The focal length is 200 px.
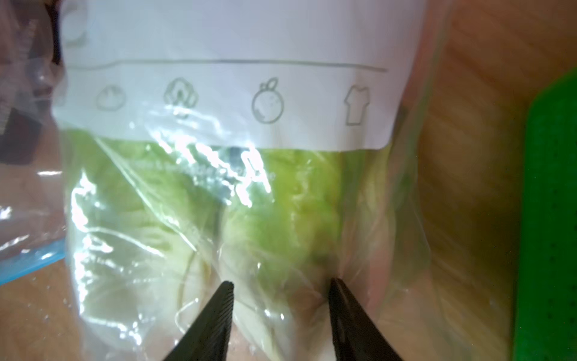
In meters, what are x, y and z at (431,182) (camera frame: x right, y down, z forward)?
(0.116, 0.005, 0.157)

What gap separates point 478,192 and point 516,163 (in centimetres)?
3.5

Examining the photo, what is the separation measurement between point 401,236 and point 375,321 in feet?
0.205

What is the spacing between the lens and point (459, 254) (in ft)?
0.494

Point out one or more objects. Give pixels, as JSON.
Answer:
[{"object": "chinese cabbages", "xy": [271, 219]}]

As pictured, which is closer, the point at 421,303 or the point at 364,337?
the point at 364,337

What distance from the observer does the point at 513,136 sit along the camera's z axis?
154 millimetres

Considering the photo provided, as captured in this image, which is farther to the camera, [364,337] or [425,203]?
[425,203]

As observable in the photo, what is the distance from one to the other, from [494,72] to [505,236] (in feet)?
0.389

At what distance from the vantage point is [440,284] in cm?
15.0

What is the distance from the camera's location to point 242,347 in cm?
15.6

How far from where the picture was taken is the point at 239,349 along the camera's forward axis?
156 millimetres

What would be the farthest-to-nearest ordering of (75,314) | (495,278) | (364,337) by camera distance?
(75,314)
(495,278)
(364,337)

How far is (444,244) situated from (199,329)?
0.566 ft

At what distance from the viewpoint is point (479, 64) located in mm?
161

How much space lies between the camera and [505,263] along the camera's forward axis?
0.147 m

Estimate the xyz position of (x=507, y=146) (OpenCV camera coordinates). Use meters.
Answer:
(0.172, -0.021, 0.154)

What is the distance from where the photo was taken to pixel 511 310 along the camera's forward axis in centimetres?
14.4
